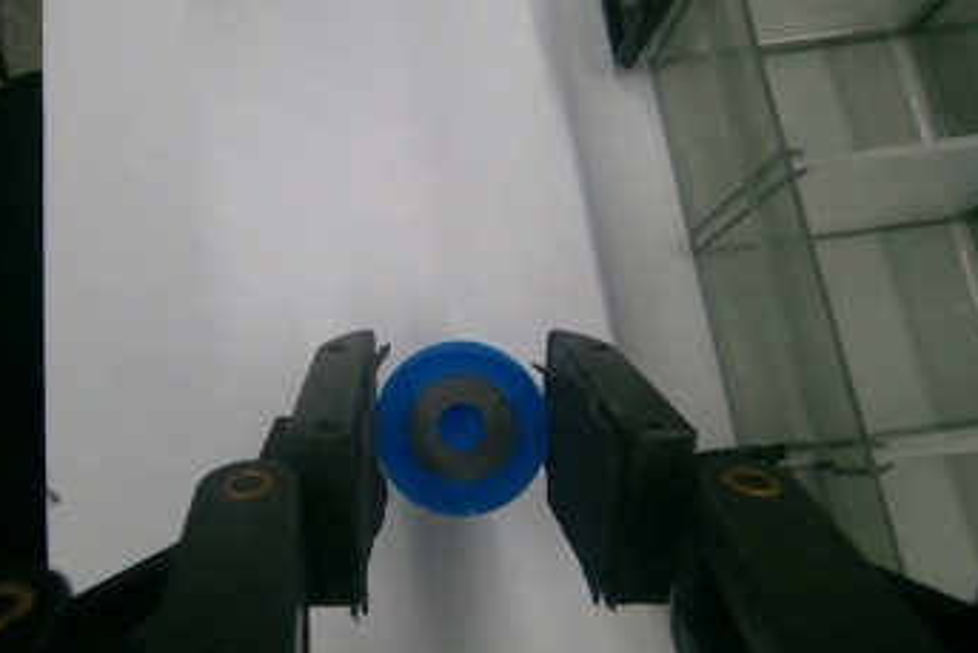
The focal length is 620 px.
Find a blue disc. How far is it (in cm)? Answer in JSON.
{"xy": [460, 400], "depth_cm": 8.6}
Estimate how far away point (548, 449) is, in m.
0.091
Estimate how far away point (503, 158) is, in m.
0.147
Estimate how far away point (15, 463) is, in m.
0.216
